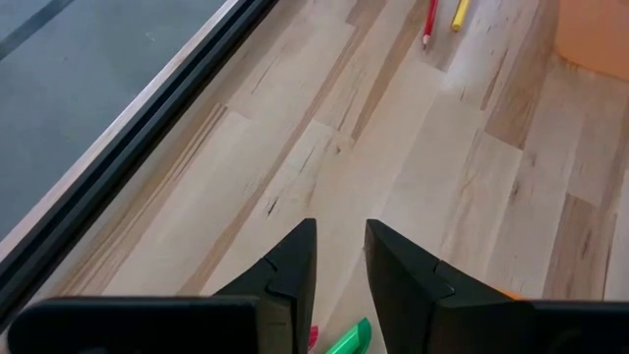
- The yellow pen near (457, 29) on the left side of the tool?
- no
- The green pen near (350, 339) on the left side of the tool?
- no
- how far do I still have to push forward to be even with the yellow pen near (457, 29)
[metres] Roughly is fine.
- 0.27 m
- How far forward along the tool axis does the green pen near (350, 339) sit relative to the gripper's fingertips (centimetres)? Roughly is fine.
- 6 cm
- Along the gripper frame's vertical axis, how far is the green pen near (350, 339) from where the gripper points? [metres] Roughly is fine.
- down: 0.12 m
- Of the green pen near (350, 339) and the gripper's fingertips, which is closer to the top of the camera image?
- the gripper's fingertips
